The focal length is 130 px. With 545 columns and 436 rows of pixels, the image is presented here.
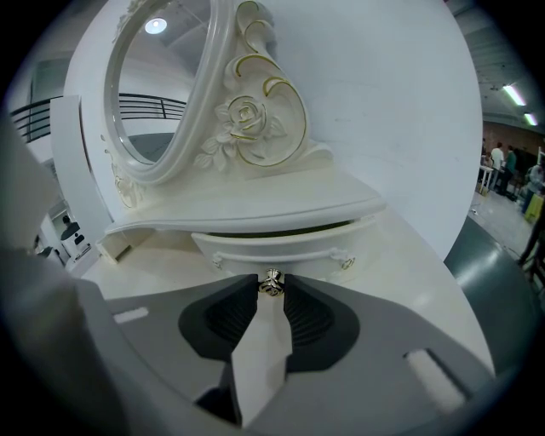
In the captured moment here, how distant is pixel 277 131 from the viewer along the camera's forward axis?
0.552ft

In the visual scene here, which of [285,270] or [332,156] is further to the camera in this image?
[332,156]

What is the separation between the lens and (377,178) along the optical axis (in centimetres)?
19.0

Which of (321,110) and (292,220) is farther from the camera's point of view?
(321,110)

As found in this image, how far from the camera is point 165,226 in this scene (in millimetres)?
137

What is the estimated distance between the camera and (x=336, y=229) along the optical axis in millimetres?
99

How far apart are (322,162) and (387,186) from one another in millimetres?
144

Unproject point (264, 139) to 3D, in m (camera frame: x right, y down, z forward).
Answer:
(-0.013, -0.114, 0.175)

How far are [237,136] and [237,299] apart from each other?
0.196 m

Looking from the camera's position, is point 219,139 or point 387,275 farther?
point 219,139

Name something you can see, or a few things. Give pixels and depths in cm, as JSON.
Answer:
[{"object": "small curved drawer", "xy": [281, 251], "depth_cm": 10.7}, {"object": "metal knob", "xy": [272, 281], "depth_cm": 10.7}]

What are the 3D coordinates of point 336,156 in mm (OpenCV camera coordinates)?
(102, -95, 183)

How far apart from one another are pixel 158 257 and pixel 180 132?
0.864 feet

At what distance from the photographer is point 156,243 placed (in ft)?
0.915

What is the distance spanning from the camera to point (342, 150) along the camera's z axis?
17.9cm

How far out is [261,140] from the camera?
17.6 centimetres

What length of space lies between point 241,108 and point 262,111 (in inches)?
1.24

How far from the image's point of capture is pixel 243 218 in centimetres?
9.6
